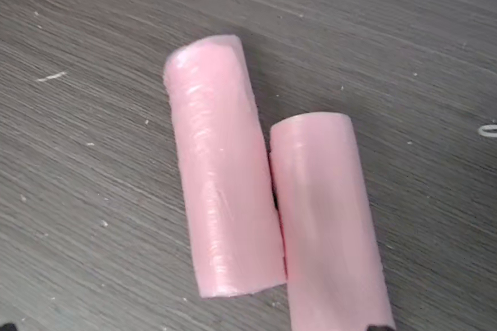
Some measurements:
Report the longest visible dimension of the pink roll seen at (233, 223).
around 5.3 inches

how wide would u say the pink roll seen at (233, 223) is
Just about 2.0 inches.

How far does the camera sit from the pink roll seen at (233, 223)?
The depth is 7.8 inches.

